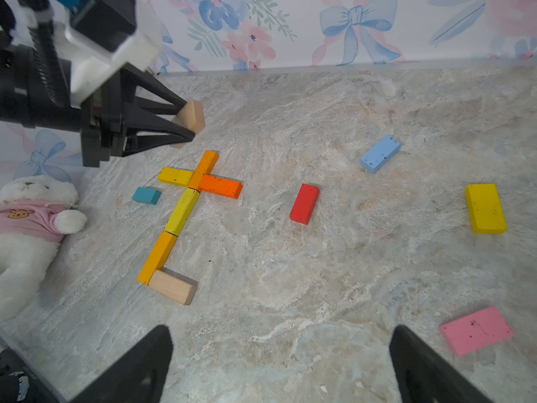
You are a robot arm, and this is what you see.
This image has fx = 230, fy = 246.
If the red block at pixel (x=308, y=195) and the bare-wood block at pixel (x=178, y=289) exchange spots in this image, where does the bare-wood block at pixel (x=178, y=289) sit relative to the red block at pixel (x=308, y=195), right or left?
Right
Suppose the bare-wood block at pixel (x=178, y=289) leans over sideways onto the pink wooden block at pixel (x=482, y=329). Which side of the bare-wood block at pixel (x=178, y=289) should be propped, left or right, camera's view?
Right
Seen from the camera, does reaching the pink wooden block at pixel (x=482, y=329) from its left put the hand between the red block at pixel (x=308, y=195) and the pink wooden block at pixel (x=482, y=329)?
Yes
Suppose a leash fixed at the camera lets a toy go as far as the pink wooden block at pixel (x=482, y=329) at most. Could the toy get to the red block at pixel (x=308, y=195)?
No
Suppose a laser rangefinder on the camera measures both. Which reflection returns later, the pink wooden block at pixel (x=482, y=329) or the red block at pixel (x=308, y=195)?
The red block
